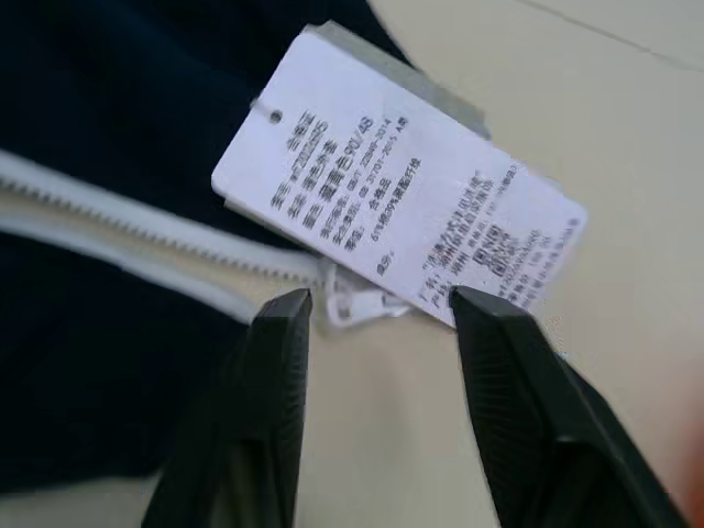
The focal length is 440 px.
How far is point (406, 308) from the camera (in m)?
0.145
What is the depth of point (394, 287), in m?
0.140
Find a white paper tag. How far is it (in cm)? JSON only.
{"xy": [365, 173], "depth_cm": 14.0}
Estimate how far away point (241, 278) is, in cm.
14.0
